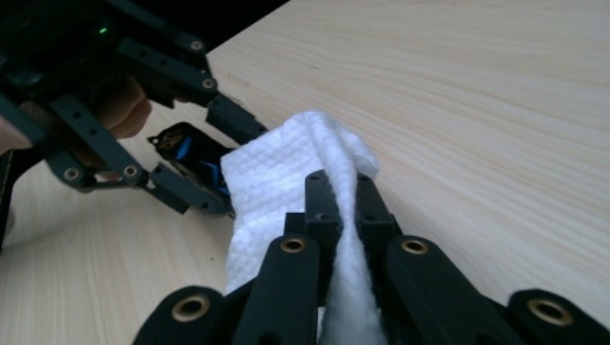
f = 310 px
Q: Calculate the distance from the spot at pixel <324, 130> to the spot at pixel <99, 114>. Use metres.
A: Around 0.136 m.
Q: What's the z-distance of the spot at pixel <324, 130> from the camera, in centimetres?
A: I'd estimate 12.8 cm.
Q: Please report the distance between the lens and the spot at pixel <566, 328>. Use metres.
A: Looks like 0.049 m.
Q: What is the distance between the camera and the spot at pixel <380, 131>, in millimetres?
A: Close to 226 mm.
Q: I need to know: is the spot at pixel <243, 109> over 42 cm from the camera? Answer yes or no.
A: no
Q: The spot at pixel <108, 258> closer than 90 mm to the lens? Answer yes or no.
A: no
